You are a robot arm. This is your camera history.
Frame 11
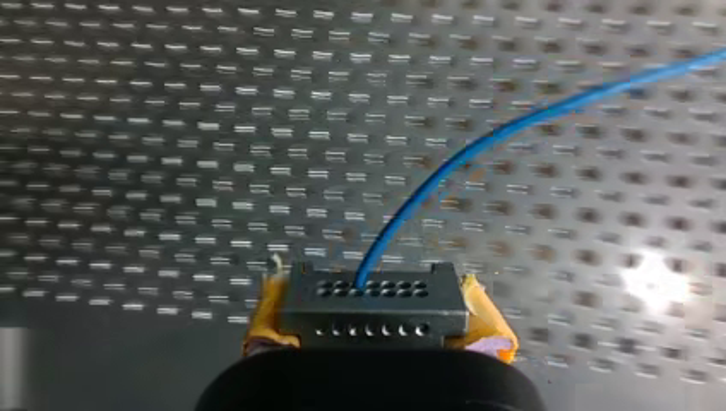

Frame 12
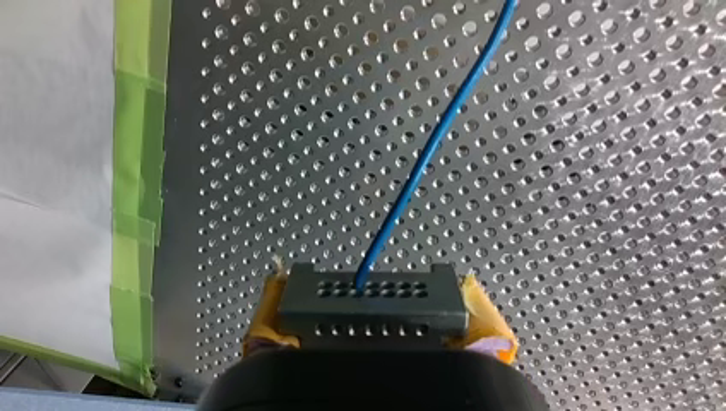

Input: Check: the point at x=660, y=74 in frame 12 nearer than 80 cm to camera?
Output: Yep
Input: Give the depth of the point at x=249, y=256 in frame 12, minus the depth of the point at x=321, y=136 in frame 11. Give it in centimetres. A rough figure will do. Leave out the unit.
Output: 19
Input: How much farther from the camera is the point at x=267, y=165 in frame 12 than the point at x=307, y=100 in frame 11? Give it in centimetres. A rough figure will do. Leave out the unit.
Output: 13
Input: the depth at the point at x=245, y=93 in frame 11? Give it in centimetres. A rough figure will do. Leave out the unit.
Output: 27
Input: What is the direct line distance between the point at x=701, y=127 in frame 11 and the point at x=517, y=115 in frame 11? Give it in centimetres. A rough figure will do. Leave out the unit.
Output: 8
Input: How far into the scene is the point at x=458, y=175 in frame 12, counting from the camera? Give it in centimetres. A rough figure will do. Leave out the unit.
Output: 38
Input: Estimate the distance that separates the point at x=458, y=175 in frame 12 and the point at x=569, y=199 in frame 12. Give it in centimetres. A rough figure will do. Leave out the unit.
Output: 8
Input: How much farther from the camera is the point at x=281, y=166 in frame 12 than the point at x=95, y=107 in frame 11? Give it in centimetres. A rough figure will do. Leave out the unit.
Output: 12
